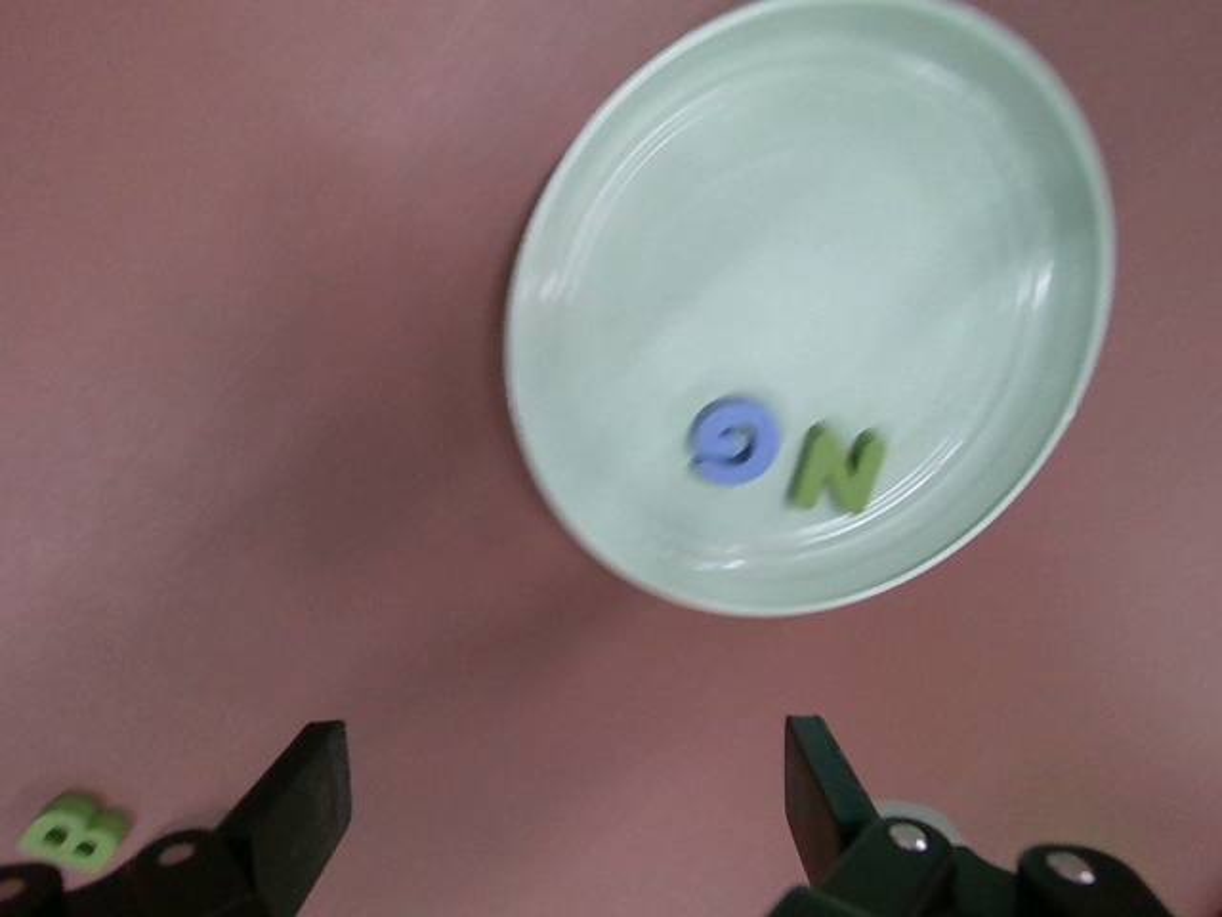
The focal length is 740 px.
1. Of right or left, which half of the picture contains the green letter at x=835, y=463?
Right
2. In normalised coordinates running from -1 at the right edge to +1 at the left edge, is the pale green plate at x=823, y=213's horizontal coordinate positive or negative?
Negative
